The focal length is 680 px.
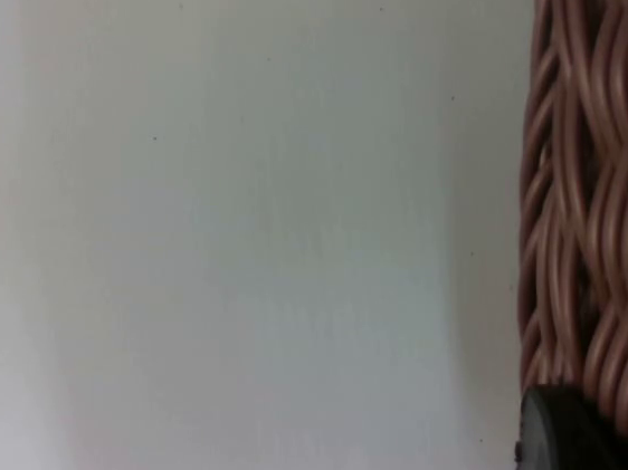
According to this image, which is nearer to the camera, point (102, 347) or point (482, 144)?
point (102, 347)

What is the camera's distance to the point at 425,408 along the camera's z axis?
0.26 m

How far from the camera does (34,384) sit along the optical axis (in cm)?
21.5

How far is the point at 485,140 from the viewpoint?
0.26 metres

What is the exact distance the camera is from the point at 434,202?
25.7 centimetres

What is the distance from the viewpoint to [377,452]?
25.5cm

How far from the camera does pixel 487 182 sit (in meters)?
0.27

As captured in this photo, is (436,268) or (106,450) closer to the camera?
(106,450)

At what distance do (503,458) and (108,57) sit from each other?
0.21 m

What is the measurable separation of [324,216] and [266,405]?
70 mm

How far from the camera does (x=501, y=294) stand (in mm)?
269

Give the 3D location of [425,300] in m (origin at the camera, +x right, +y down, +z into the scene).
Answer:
(0.042, 0.025, 0.258)

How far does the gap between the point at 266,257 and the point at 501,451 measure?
12.6 centimetres

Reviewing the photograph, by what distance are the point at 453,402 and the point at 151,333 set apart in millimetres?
119

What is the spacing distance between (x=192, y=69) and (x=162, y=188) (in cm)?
4.0

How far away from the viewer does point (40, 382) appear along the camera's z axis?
0.22 metres

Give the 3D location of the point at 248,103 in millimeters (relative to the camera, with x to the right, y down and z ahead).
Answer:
(-22, -44, 232)

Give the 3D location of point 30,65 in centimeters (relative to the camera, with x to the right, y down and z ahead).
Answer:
(-8.5, -5.1, 21.0)

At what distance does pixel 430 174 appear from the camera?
10.09 inches

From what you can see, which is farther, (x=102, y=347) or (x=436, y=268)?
(x=436, y=268)

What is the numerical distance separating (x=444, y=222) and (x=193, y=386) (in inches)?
4.30
